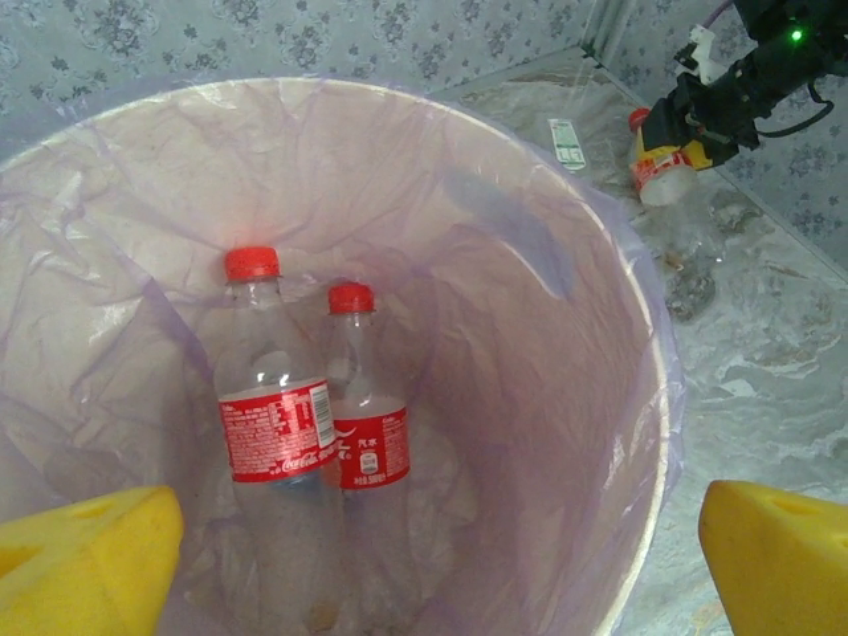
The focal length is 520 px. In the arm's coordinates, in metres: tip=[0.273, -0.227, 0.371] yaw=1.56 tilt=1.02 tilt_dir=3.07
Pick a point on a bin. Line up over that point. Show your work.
Bin: pixel (645, 318)
Where the gripper would land: (388, 617)
Offset right in the picture ~ 0.080 m
Offset up in the picture ~ 0.081 m
Picture right, in the arm's axes = (cos(yaw), sin(yaw)) = (cos(1.56), sin(1.56)) = (0.011, 1.000)
Picture up, in the arm's axes = (-sin(yaw), cos(yaw)) = (-1.000, 0.011)
Move = offset right * picture right + offset up * picture up = 0.080 * (0.011, 1.000) + 0.081 * (-1.000, 0.011) = (-0.080, 0.081) m
Goal = tip + move = (0.273, -0.227) + (-0.080, 0.081) = (0.193, -0.146) m
Distance to move = sqrt((-0.080)**2 + 0.081**2) = 0.114 m
Lined up already (within 0.02 m)? 0.114 >= 0.02, so no
